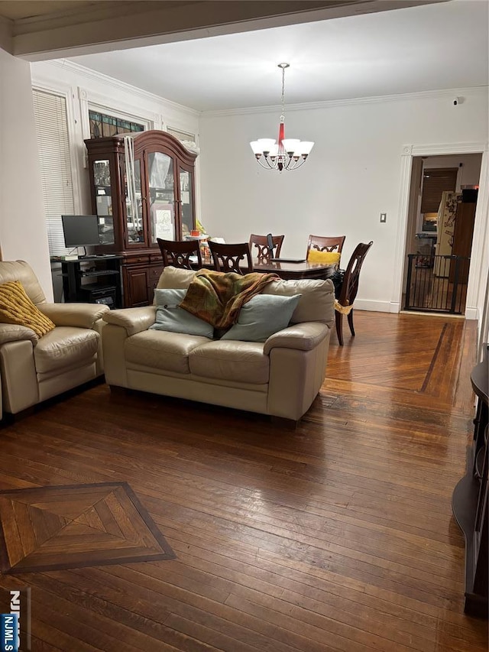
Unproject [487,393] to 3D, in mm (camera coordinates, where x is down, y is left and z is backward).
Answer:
(236, -853, -1633)

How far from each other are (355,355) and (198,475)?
97.3 inches

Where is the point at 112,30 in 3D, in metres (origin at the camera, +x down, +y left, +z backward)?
(-2.16, 0.96, -3.39)

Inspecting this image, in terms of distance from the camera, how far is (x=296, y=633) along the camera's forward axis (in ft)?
4.93

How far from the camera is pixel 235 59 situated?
178 inches

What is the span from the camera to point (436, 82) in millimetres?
5387

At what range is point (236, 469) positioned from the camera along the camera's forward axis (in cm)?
247

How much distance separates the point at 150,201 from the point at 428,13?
11.2ft

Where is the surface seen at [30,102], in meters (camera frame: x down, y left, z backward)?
(-1.92, 1.83, -3.99)

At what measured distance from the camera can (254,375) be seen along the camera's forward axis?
2896mm

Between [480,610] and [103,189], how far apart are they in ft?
16.3

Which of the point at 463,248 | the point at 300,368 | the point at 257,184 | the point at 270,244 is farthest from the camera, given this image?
the point at 463,248

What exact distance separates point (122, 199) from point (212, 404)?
3006 millimetres

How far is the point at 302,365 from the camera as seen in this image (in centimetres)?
279

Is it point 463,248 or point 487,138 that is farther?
point 463,248

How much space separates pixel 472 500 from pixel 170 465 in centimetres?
149

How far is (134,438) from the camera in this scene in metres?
2.82

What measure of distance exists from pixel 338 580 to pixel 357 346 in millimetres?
3238

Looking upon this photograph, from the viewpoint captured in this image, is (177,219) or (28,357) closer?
(28,357)

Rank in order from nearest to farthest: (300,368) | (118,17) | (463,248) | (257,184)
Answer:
(300,368)
(118,17)
(257,184)
(463,248)

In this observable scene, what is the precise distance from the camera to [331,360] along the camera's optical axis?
14.1 ft

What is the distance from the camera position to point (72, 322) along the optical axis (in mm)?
3623
